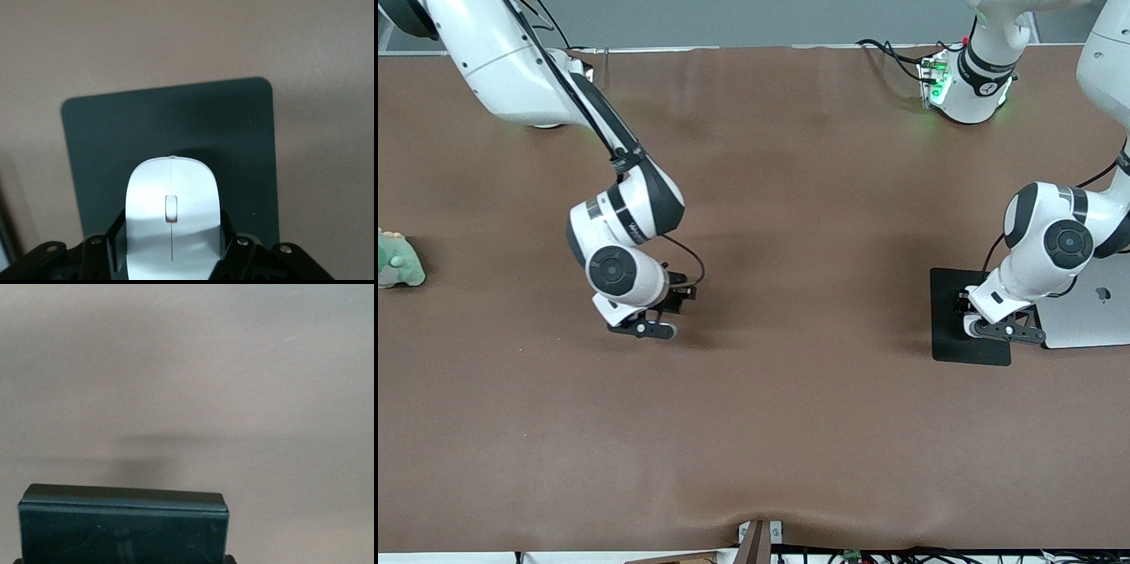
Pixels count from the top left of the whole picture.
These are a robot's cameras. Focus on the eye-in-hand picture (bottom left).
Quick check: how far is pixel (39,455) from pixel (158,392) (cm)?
6.7 centimetres
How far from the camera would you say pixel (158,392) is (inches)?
6.8 inches
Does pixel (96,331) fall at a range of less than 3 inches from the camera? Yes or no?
No
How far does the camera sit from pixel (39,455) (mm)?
176 millimetres
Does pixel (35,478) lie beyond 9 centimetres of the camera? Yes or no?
Yes
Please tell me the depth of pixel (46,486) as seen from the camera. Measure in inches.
5.1 inches
